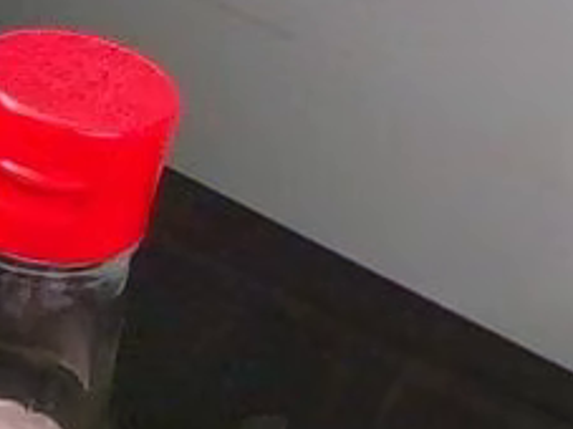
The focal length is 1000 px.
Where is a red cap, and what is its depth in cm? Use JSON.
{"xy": [64, 124], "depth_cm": 12.7}
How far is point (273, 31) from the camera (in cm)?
74.1
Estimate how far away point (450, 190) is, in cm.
74.4
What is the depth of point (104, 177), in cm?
13.2
